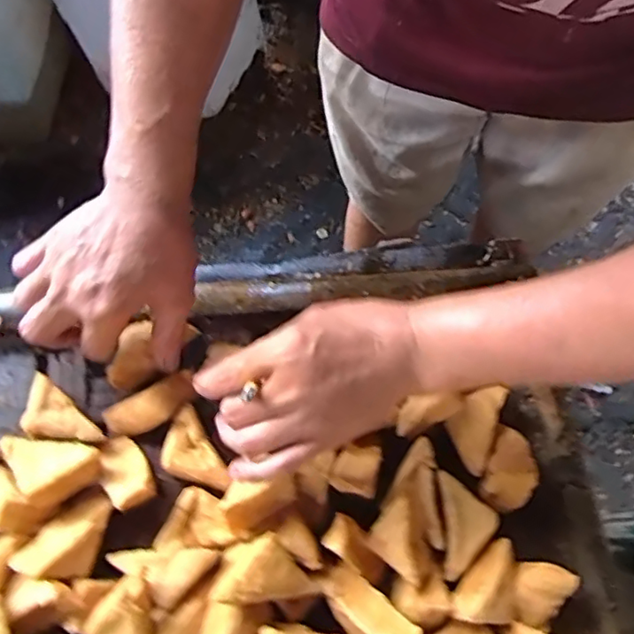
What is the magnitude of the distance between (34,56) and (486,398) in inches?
37.57

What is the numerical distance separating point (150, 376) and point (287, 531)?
0.161 meters

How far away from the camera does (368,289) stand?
0.506m

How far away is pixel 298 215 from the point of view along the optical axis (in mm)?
1198

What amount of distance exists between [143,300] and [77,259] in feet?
0.166

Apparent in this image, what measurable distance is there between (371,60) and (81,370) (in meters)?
0.375

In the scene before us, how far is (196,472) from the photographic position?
0.431 meters

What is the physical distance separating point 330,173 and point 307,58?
32.1 cm

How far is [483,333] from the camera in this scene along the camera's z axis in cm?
33.7

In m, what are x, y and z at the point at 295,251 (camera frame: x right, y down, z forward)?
(-0.043, -0.130, 1.173)

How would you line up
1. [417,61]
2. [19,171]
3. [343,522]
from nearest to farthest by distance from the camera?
[343,522], [417,61], [19,171]

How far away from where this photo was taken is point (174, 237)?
39.1 cm

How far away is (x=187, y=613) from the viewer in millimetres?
400

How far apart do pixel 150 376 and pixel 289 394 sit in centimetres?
16.6

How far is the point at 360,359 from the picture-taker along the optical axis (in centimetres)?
35.4

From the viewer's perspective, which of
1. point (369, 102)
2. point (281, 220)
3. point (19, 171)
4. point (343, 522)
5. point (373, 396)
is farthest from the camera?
point (281, 220)

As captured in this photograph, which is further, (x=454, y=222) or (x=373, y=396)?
(x=454, y=222)

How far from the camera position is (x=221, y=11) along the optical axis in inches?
14.45

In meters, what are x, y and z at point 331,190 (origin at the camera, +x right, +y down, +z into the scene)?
(0.030, -0.257, 1.213)

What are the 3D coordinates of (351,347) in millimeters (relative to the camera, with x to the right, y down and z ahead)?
(20, 18, 356)

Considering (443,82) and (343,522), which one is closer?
(343,522)

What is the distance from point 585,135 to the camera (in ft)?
1.875

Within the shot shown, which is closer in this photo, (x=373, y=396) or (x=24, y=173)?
(x=373, y=396)
